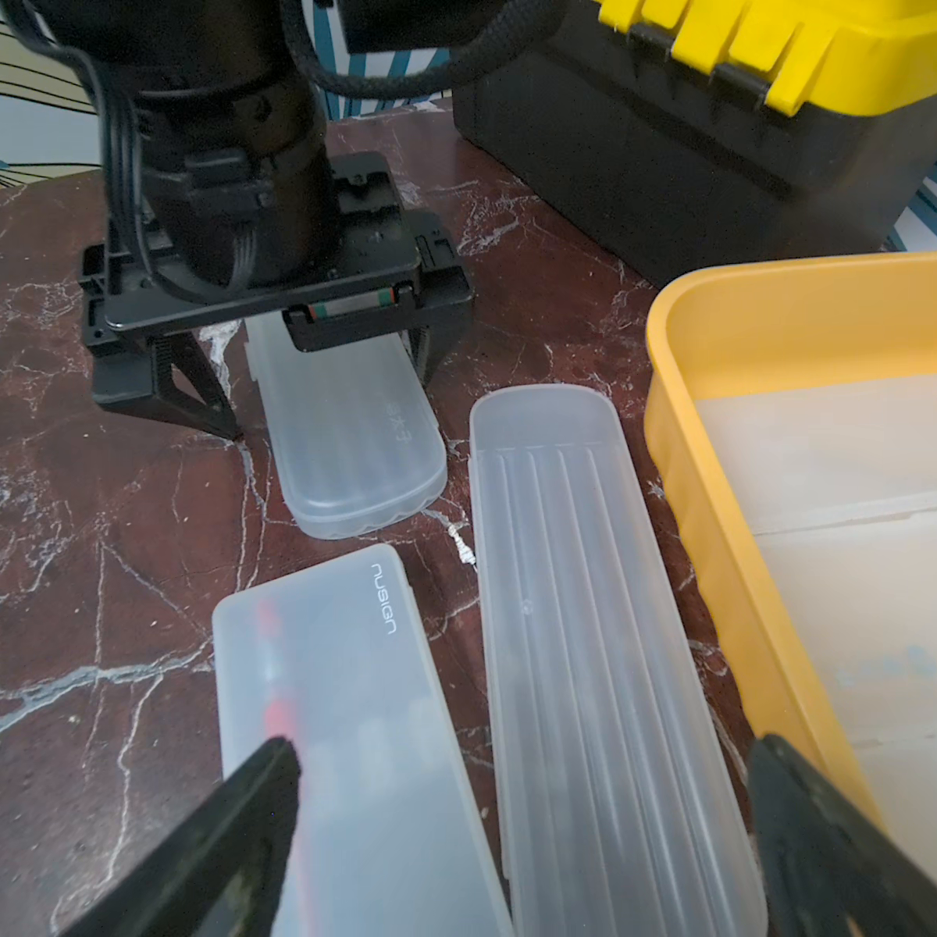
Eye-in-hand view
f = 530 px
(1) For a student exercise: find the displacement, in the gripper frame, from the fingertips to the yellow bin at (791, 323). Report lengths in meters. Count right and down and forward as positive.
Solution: (0.134, -0.028, 0.203)
